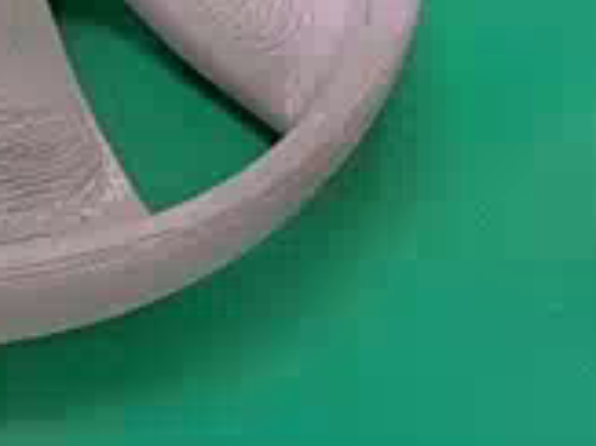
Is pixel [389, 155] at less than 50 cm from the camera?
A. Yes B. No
A.
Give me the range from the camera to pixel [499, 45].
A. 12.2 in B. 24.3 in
A.
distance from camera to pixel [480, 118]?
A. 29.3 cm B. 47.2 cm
A.
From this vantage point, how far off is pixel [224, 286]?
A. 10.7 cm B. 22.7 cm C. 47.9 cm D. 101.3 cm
B.
